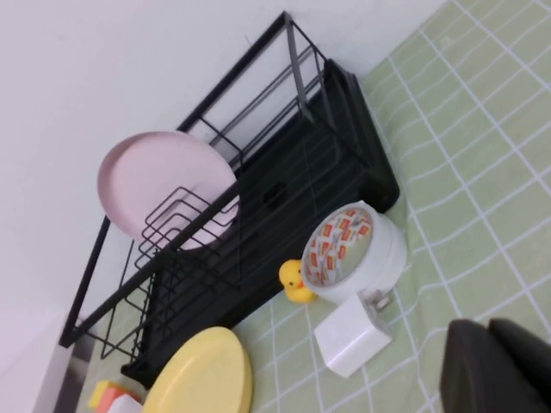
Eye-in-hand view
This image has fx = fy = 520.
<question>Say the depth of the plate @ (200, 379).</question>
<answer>554 millimeters</answer>
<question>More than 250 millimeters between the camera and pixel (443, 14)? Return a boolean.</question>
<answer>True</answer>
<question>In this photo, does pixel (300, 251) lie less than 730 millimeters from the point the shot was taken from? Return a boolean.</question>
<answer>True</answer>
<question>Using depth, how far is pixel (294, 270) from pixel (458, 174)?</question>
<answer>164 millimeters</answer>
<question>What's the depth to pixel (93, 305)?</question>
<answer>906 millimeters</answer>
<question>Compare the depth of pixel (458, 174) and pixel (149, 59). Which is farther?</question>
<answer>Pixel (149, 59)</answer>
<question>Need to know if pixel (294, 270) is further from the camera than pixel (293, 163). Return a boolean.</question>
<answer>False</answer>
